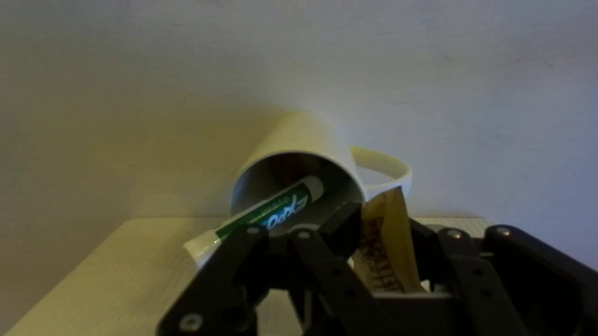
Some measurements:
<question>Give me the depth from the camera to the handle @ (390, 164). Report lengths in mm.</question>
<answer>282</answer>
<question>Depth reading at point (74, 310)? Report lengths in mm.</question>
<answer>204</answer>
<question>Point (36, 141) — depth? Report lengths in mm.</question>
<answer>313</answer>
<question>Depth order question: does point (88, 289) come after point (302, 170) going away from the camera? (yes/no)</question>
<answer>No</answer>
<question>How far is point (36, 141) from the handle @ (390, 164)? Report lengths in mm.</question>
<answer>318</answer>
